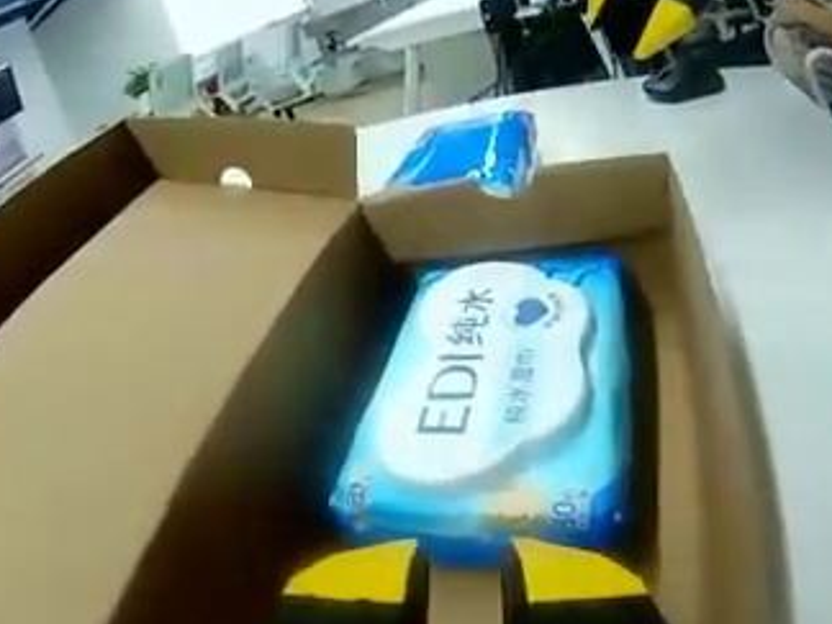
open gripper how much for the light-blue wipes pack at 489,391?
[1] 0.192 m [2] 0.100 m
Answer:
[2]
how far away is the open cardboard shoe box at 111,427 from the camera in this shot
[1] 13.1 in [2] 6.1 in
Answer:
[2]
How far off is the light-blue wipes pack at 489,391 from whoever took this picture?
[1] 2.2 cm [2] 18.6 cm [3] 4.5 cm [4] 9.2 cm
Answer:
[2]
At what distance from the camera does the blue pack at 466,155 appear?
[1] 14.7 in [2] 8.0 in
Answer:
[1]
